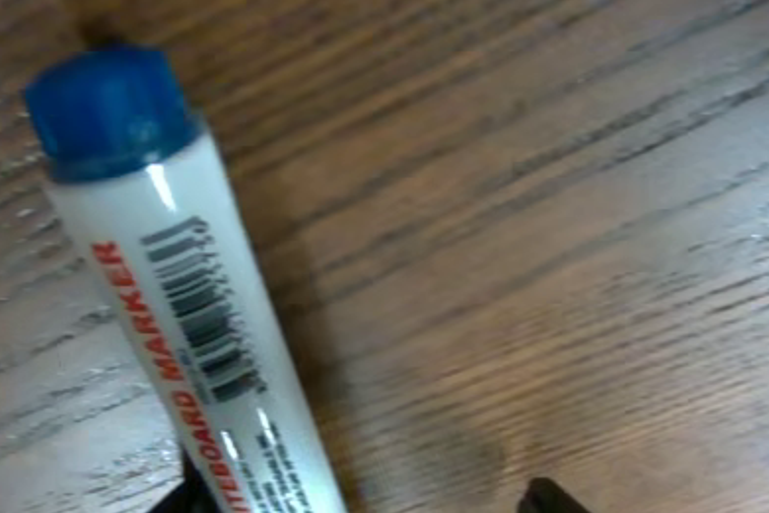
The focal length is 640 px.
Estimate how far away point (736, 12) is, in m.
0.066
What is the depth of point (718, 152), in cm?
7.4
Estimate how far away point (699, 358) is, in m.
0.090
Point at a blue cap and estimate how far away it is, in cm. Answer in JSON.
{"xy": [101, 107], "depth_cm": 5.3}
